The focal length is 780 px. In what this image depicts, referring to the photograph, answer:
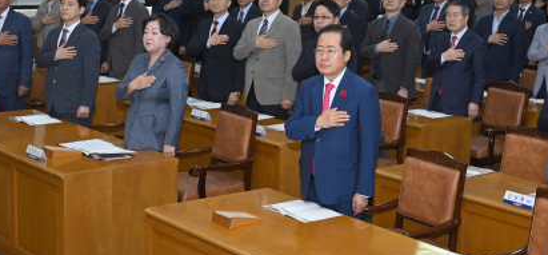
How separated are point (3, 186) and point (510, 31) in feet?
16.3

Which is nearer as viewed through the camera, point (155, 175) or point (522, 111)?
point (155, 175)

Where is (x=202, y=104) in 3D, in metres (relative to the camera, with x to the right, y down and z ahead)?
(-0.56, -0.18, 6.17)

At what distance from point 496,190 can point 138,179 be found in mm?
1902

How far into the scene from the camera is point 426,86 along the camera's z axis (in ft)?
21.4

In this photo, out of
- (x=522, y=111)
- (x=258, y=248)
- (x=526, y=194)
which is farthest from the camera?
(x=522, y=111)

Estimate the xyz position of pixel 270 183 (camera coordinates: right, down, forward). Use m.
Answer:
(-0.03, 0.37, 5.18)

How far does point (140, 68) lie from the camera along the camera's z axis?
473cm

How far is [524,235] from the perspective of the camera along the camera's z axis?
12.2 ft

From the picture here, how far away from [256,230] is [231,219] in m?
0.11

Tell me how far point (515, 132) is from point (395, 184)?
0.76 meters

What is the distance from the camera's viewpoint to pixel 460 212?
3.83m

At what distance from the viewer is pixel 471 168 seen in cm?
447

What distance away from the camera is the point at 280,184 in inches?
201

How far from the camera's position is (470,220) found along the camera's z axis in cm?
397

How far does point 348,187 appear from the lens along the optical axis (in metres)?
3.70

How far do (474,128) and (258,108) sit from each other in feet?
6.09

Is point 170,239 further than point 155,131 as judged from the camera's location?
No

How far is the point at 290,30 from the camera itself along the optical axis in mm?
6275

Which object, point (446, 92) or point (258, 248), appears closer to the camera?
point (258, 248)

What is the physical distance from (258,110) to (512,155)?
8.23 feet

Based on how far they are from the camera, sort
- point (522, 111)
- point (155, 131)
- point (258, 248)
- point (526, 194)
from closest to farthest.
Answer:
point (258, 248), point (526, 194), point (155, 131), point (522, 111)

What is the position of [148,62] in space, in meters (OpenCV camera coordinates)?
(-0.75, -0.39, 4.74)
